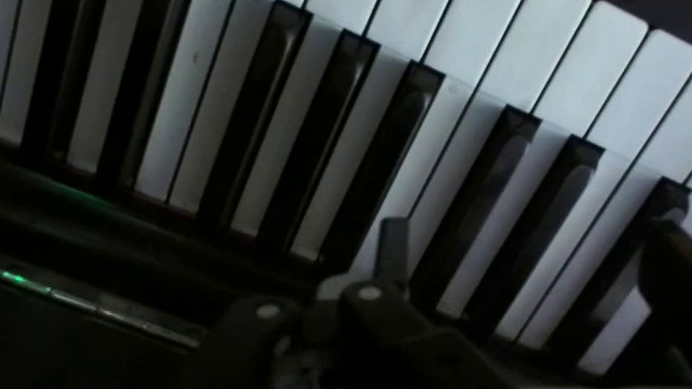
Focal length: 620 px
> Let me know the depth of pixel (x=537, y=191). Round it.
around 10 inches
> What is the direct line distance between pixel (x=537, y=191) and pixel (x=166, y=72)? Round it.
around 6 inches
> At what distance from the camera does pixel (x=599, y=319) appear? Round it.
around 10 inches
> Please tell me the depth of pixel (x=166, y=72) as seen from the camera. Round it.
around 10 inches
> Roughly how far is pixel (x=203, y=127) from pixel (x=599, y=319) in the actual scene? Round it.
around 7 inches
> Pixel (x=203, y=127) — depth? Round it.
around 10 inches
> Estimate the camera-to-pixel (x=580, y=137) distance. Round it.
around 9 inches
